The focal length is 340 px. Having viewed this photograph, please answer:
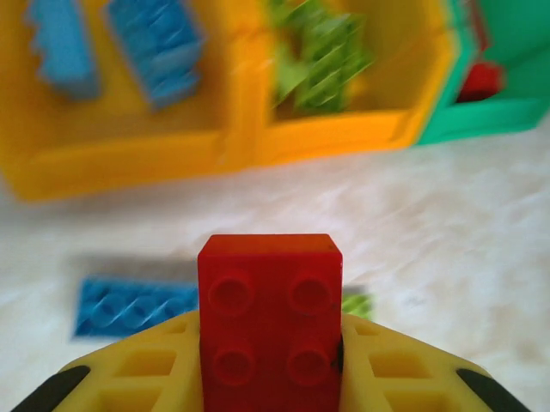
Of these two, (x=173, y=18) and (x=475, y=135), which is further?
(x=475, y=135)

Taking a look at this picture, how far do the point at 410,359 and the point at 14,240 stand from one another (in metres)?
0.213

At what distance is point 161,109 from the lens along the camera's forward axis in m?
0.217

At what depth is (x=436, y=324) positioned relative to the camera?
10.20 inches

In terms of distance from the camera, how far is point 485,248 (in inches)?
11.01

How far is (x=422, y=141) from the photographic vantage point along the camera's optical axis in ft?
0.761

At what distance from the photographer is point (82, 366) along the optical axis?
0.063 meters

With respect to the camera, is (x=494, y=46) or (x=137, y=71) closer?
(x=137, y=71)

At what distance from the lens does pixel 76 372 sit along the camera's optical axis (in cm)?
6.1

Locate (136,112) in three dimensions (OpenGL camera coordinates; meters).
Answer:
(-0.084, 0.061, -0.213)

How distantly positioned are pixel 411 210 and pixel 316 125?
117 millimetres

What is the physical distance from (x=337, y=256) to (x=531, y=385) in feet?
1.042

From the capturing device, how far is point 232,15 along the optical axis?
0.155 m

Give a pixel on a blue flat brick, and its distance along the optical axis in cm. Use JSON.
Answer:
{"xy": [133, 306], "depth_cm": 18.4}

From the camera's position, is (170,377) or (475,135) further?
(475,135)

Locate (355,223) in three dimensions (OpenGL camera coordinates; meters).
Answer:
(0.063, -0.011, -0.249)

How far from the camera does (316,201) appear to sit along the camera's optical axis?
24.3 centimetres

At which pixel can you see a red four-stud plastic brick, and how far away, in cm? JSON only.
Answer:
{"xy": [269, 322], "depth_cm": 7.4}

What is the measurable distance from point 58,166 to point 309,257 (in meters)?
0.148
